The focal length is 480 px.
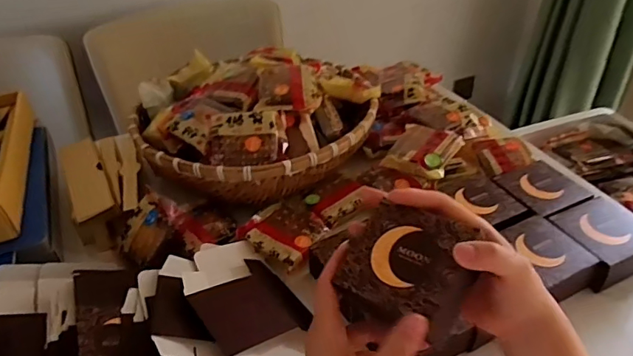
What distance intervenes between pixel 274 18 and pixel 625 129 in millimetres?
745

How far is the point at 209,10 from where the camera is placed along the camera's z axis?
1059 millimetres

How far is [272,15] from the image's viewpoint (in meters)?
1.091

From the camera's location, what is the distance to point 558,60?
1368mm

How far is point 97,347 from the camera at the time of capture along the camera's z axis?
17.07 inches

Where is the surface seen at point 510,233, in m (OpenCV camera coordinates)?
(0.219, 0.063, 0.557)

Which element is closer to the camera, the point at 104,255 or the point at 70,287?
the point at 70,287

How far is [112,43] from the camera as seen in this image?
1016mm

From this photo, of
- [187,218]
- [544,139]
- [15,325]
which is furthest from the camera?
[544,139]

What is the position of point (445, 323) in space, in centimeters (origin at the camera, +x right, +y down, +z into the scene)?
(9.9, 11.2, 37.3)

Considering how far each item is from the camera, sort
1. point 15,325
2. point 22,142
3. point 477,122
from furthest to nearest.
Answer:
point 477,122, point 22,142, point 15,325

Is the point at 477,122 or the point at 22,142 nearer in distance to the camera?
the point at 22,142

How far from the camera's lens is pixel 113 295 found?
0.483m

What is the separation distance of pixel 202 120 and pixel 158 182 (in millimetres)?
124

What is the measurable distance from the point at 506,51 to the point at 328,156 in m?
1.298

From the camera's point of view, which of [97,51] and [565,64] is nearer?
[97,51]

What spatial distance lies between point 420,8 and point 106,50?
101.5cm

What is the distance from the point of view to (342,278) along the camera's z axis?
38.1cm

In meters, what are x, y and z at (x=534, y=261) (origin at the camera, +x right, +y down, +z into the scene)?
(0.231, 0.089, 0.522)

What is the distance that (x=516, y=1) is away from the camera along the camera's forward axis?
63.37 inches

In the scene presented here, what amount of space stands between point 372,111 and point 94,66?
0.669 metres

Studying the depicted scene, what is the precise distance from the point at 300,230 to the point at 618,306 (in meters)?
0.356

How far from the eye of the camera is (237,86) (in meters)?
0.662
